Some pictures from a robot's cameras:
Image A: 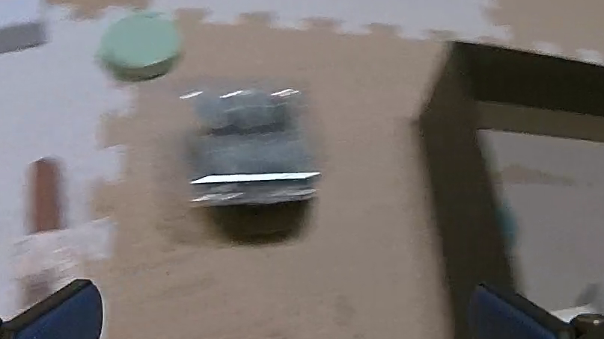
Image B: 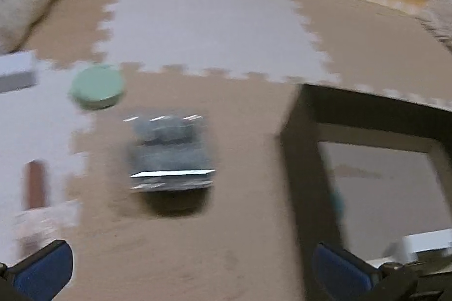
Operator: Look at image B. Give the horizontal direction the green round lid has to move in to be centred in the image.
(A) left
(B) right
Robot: (B) right
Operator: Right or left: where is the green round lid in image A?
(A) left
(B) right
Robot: (A) left
